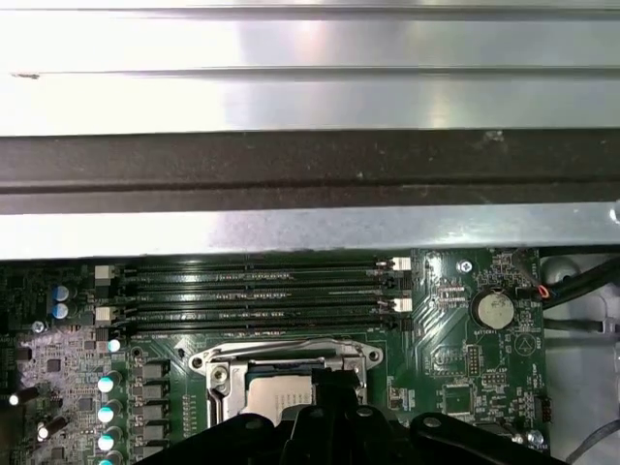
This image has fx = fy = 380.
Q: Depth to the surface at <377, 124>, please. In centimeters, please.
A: Approx. 23.7 centimeters
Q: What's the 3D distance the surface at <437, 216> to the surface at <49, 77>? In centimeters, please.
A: Approx. 26.7 centimeters
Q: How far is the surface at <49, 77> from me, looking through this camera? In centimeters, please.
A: Approx. 23.3 centimeters
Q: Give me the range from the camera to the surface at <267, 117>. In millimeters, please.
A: Approx. 236 millimeters
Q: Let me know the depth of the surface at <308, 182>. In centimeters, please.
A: Approx. 5.9 centimeters
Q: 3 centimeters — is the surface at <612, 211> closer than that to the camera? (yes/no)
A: No
